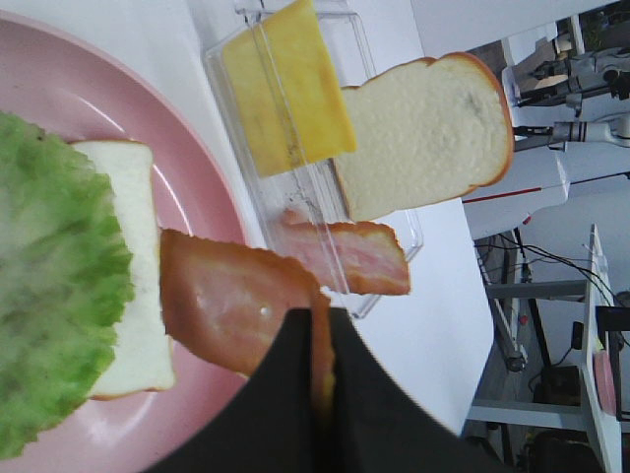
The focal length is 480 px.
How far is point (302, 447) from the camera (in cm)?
6.5
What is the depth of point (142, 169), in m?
0.215
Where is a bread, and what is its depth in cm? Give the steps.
Position in the image: (431, 123)
Endpoints: (402, 65), (438, 201)
Span in the image = √((438 − 402)² + (201 − 65)²) = 141 px
Real span ≈ 10.0 cm
Distance from the camera = focal length × real span / span in the image = 480 × 10.0 / 141 = 34.0 cm
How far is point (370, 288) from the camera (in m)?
0.275
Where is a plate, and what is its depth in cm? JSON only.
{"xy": [64, 86], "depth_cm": 20.0}
